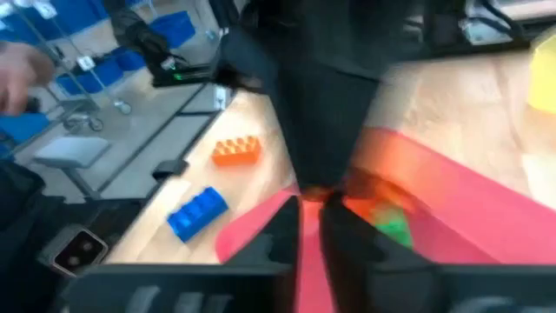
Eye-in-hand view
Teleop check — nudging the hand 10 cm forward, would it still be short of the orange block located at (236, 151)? Yes.
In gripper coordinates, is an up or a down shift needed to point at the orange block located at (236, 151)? Down.
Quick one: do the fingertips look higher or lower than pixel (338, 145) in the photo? Lower.
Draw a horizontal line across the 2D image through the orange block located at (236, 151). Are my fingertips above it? No.
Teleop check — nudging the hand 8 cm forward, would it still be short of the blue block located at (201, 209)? Yes.
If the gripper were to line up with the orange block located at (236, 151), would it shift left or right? Left.
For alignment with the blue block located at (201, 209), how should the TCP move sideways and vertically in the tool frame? Left: 9.9 cm and down: 11.1 cm.
